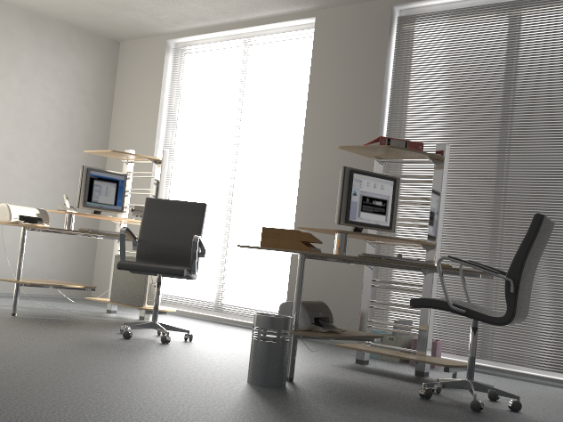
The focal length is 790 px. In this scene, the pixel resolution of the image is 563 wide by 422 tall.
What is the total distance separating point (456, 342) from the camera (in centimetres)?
619

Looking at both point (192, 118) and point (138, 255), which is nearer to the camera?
point (138, 255)

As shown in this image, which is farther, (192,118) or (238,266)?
(192,118)

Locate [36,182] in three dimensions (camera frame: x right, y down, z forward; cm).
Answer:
(-261, -30, 825)

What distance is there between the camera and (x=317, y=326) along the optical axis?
4.56 m

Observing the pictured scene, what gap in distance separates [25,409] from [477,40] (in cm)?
476

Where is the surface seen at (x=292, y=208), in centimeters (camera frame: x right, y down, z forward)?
(10, -2, 747)

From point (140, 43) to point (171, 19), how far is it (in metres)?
0.98

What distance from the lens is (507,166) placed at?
6099 mm

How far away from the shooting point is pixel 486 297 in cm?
608

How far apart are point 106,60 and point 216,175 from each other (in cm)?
206

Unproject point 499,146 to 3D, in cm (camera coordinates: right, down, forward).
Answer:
(166, -49, 616)

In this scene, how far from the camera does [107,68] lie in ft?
29.3

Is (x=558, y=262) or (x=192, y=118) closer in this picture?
(x=558, y=262)

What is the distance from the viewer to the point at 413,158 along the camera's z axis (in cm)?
547

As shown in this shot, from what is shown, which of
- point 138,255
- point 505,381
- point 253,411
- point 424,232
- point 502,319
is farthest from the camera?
point 424,232

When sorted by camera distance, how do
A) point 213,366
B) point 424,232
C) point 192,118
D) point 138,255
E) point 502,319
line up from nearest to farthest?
point 502,319
point 213,366
point 138,255
point 424,232
point 192,118

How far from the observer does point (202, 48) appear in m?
8.32

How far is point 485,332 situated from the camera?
6.05m

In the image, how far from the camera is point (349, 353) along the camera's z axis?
244 inches

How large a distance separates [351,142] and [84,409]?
14.2 ft

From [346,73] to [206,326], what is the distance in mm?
2589

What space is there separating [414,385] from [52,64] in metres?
5.48
